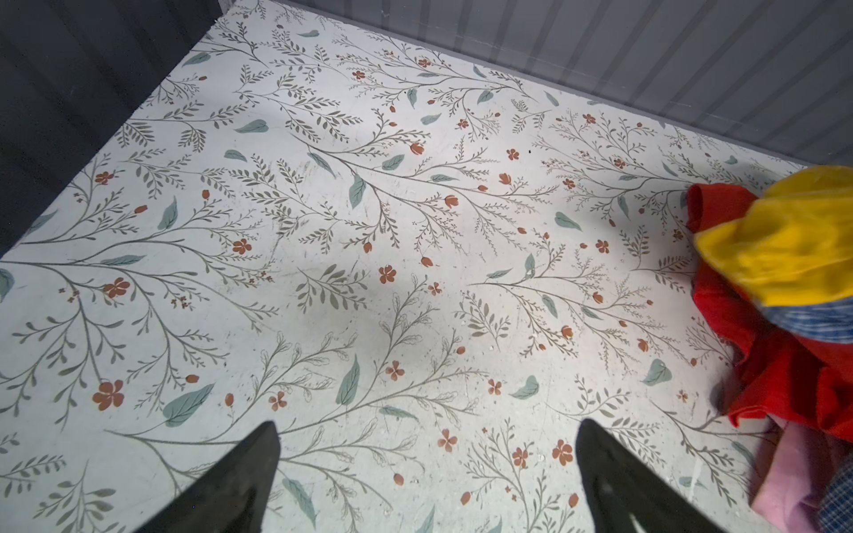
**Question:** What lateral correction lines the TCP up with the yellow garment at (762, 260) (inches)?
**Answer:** Right 10.2 inches.

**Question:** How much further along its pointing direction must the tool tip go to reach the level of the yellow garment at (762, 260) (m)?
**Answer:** 0.142 metres.

